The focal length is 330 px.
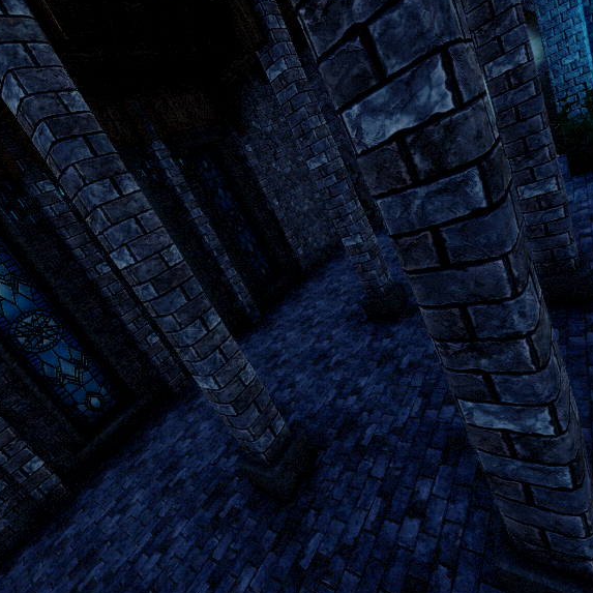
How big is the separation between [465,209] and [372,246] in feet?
17.4

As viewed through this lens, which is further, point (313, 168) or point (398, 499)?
point (313, 168)

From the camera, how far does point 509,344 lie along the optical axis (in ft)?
5.02

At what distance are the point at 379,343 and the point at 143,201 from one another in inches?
185

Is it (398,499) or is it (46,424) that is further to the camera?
(46,424)

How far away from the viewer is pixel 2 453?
5.98 m

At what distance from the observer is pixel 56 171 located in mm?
3149

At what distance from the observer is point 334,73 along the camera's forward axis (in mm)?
1314

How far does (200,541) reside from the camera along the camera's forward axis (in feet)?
14.2

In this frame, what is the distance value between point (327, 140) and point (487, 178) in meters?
5.23

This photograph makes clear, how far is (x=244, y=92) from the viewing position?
1110 centimetres

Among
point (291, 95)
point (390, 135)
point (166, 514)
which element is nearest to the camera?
point (390, 135)

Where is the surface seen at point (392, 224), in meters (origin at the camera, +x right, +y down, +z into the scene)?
(0.45, -0.34, 1.53)

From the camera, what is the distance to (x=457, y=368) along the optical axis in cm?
177

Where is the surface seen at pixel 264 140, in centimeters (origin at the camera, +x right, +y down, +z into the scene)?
(-113, -554, 1151)

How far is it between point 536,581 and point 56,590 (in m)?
5.90

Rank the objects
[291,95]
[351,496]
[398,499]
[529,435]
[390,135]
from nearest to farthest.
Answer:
[390,135], [529,435], [398,499], [351,496], [291,95]

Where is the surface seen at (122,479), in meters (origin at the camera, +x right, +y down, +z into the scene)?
(-3.23, 3.40, 6.36)

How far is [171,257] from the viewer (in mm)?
3506

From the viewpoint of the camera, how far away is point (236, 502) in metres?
4.61

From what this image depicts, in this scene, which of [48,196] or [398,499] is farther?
[48,196]

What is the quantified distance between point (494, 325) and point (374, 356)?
4.65m

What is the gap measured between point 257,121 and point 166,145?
147 inches
